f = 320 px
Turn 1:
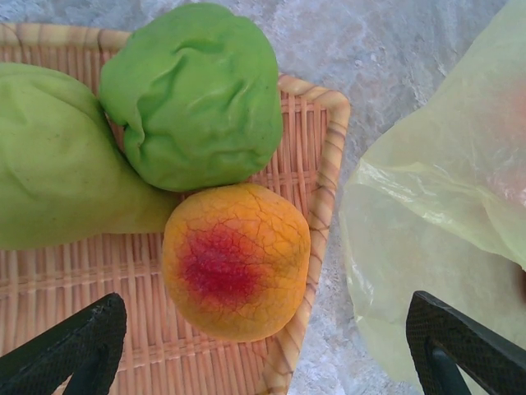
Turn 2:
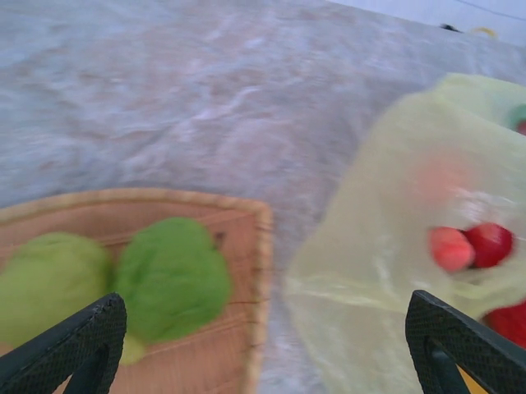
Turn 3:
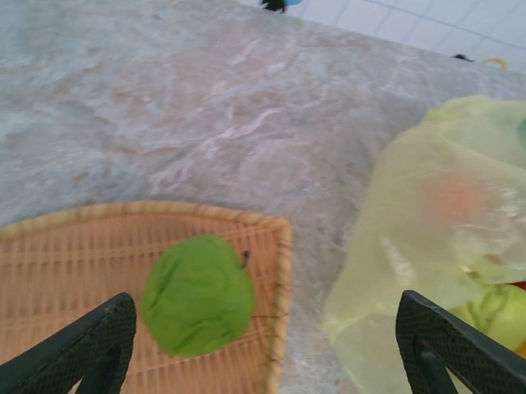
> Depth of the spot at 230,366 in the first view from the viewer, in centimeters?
14.8
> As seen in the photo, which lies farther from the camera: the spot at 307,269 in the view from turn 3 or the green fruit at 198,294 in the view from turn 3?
spot at 307,269 in the view from turn 3
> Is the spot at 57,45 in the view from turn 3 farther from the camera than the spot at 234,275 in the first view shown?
yes
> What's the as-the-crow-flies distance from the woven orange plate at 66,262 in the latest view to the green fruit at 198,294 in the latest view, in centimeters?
10.5
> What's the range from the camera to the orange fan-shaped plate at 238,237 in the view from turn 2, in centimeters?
23.8
